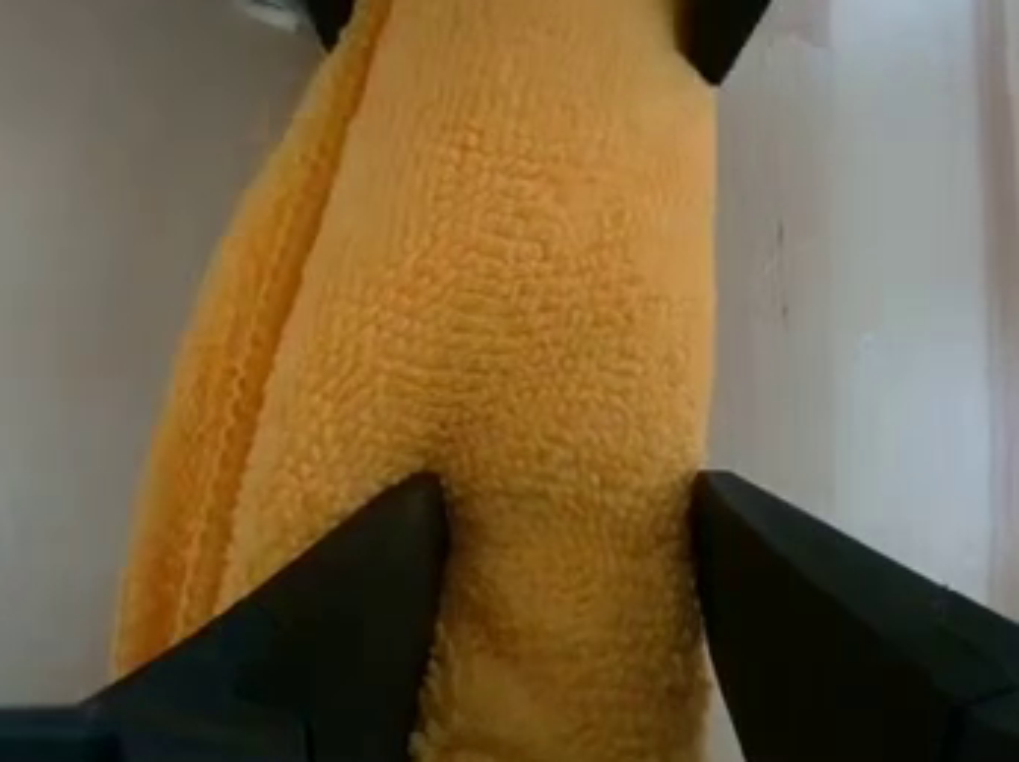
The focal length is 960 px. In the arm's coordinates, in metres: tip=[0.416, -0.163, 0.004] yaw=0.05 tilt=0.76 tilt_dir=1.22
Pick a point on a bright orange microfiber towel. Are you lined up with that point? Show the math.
Bright orange microfiber towel: pixel (453, 326)
Going straight down, the gripper lands at: (554, 517)
Offset right in the picture ≈ -0.013 m
Offset up in the picture ≈ 0.021 m
Picture right, in the arm's axes = (cos(yaw), sin(yaw)) = (cos(0.05), sin(0.05)) = (0.999, 0.050)
Picture up, in the arm's axes = (-sin(yaw), cos(yaw)) = (-0.050, 0.999)
Move = offset right × picture right + offset up × picture up = -0.013 × (0.999, 0.050) + 0.021 × (-0.050, 0.999) = (-0.014, 0.020) m
Target = tip + move = (0.416, -0.163) + (-0.014, 0.020) = (0.402, -0.143) m
Length of the move = √((-0.014)² + 0.020²) = 0.024 m
Lined up (within 0.02 m)? 0.024 ≥ 0.02, so no
